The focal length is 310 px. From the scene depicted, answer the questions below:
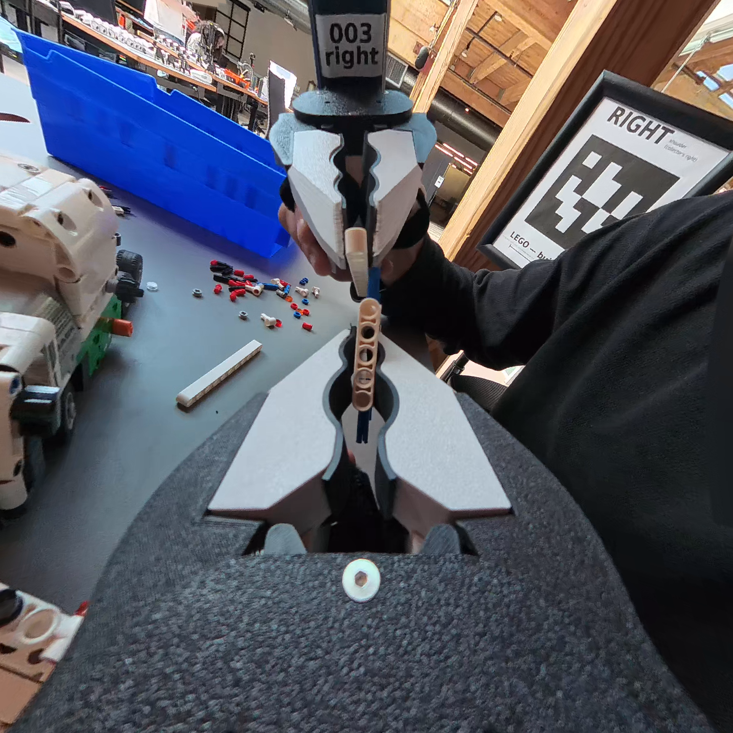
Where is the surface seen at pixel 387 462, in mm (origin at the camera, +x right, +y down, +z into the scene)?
(5, 23, 74)

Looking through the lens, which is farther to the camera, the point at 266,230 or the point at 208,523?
the point at 266,230

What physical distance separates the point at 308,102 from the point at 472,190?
2.441 ft

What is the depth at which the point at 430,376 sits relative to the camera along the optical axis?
10.4 centimetres

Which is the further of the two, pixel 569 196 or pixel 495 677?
pixel 569 196

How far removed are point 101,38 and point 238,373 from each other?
321.1 centimetres

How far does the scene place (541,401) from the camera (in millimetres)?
326

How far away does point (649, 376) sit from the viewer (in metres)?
0.25

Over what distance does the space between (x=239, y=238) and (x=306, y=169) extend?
0.29 m

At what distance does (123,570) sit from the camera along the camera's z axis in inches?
2.13

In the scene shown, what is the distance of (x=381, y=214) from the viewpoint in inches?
4.98

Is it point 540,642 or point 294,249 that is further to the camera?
point 294,249

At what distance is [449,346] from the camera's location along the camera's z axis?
17.40 inches

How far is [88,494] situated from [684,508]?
1.119 ft

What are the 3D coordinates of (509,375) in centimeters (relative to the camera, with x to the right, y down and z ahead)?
(51.6, 3.2, 111.3)

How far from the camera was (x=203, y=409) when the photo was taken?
0.642 ft

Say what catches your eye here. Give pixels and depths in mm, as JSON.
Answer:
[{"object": "blue axle", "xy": [363, 428], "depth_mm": 123}, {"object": "short tan holed beam", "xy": [365, 357], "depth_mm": 112}, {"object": "loose white beam", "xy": [218, 375], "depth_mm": 212}, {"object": "blue bin", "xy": [139, 131], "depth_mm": 329}, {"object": "grey table", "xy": [159, 416], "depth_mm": 179}]

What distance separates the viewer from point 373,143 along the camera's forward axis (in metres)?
0.16
